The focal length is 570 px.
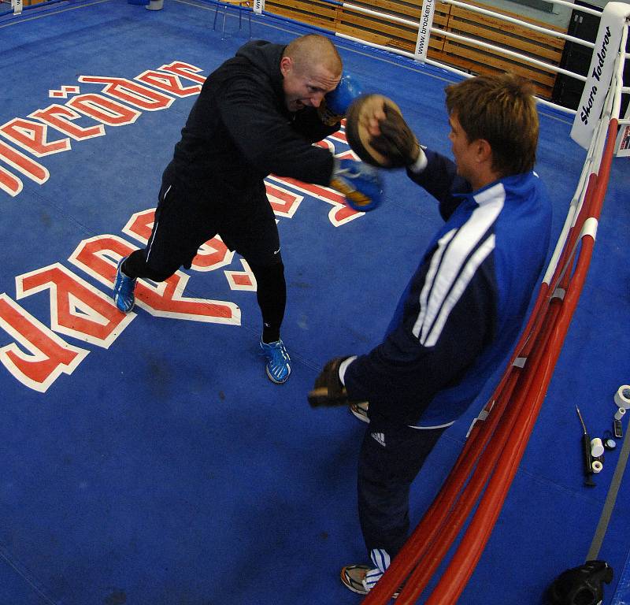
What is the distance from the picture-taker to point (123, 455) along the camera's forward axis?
236 cm

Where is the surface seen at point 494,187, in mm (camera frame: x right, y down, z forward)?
(434, -278, 1374)

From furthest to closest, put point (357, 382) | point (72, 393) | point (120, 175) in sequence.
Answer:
point (120, 175)
point (72, 393)
point (357, 382)

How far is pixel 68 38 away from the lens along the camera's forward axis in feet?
19.1

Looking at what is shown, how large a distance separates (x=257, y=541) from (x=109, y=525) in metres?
0.56

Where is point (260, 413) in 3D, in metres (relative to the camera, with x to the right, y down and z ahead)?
(-0.25, 0.51, 2.60)

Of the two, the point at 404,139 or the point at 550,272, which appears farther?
the point at 550,272

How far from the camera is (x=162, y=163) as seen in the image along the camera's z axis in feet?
13.7

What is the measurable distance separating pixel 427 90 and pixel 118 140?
10.3 feet

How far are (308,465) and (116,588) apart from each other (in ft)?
2.79

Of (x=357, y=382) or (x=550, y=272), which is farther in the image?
(x=550, y=272)

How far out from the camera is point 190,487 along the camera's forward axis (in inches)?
90.2

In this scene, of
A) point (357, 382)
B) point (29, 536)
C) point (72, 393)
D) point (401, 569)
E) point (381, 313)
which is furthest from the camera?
point (381, 313)

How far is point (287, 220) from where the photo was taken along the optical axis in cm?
381

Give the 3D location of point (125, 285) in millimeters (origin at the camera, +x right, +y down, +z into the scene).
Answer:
(-974, -87, 2930)

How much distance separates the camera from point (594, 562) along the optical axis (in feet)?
6.61

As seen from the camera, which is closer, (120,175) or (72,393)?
(72,393)

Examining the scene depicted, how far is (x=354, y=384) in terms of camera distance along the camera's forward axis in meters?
1.56

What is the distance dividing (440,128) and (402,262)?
211 cm

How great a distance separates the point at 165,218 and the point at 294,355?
3.13 feet

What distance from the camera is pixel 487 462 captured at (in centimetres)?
138

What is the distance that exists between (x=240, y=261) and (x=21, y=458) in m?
1.62

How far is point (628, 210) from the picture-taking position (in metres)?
4.34
